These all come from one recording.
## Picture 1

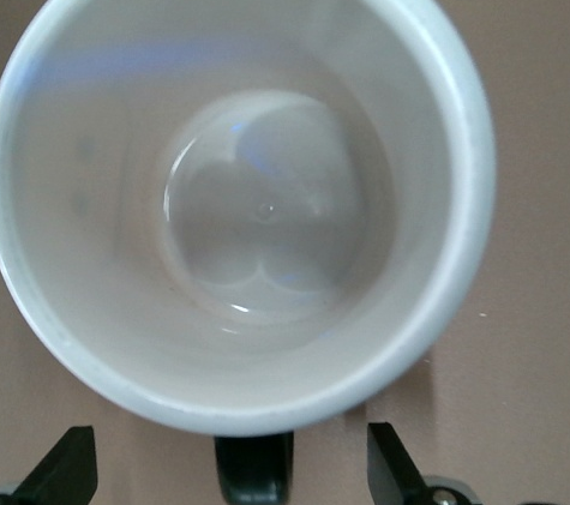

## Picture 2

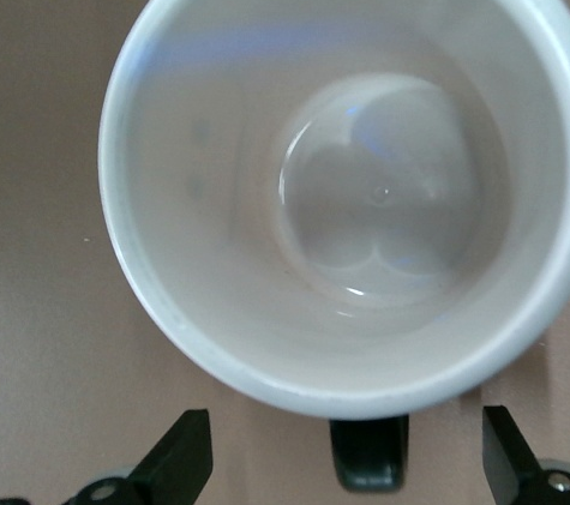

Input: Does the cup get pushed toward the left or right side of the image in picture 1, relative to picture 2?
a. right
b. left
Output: b
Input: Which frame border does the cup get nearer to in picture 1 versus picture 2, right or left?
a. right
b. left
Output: b
